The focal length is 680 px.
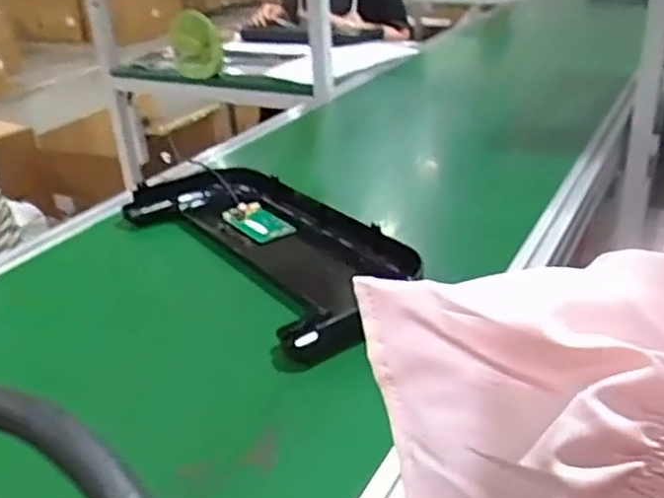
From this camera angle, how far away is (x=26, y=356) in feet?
2.593

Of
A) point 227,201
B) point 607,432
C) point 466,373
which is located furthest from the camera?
point 227,201

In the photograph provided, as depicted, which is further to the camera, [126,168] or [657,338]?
[126,168]

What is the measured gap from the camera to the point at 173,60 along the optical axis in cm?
197.4

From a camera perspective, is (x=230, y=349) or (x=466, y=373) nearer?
(x=466, y=373)

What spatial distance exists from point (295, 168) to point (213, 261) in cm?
93.1

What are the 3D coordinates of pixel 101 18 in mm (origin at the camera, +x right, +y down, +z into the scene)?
(-697, -697, 2052)

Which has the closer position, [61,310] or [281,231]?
[61,310]

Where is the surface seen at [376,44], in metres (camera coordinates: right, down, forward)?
(0.144, -0.663, 2.185)

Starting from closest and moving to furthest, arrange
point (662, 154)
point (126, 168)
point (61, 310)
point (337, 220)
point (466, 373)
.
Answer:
point (466, 373), point (61, 310), point (337, 220), point (662, 154), point (126, 168)

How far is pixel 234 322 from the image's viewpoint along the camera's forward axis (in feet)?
2.599

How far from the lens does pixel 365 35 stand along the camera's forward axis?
2.217 meters

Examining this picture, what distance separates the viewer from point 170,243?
900 millimetres

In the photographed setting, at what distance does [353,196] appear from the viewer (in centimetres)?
202.7

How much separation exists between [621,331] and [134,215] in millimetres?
928

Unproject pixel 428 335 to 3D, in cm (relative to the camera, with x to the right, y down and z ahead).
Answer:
(3.0, 2.7, 20.9)

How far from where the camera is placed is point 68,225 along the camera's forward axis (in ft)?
3.415

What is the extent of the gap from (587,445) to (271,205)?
0.895 meters

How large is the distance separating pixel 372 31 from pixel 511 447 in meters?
2.225

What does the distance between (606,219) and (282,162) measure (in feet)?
2.618

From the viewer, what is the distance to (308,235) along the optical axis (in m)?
0.964

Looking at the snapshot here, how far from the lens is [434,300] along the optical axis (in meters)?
0.203

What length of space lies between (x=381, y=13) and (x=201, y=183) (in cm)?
159.4
